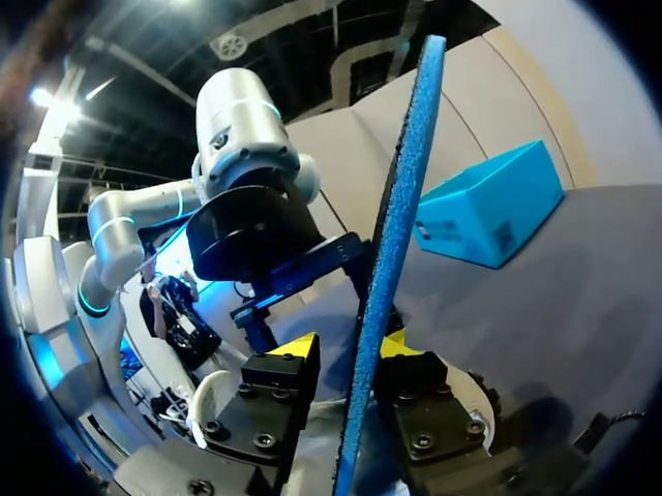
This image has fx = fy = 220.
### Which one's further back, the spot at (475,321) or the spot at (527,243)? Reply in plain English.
Ranking the spot at (475,321) and the spot at (527,243) by depth, the farther comes out as the spot at (527,243).

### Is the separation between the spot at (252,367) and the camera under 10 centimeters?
yes

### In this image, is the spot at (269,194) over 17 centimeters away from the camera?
no

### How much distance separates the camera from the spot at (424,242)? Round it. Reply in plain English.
Seen from the camera, the spot at (424,242) lies at a depth of 58 centimeters.

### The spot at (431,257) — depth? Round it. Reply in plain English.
The spot at (431,257) is at a depth of 54 centimeters.

